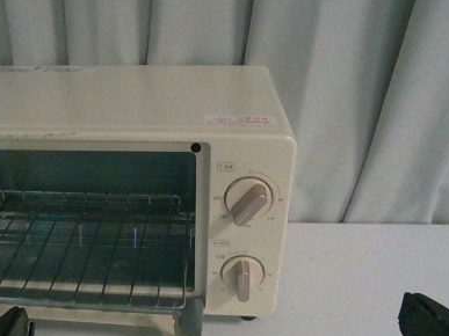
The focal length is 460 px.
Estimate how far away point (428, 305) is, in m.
0.092
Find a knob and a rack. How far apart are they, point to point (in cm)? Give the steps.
Knob: at (248, 198), depth ≈ 34.8 cm
Rack: at (146, 227), depth ≈ 52.5 cm
Offset across the image ≈ 8.7 cm
Depth offset = 52.5 - 34.8 = 17.7 cm
Straight-line distance = sqrt(offset across the image^2 + depth offset^2) = sqrt(8.7^2 + 17.7^2) = 19.7 cm
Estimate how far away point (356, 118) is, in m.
0.529
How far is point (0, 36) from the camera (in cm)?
51.6
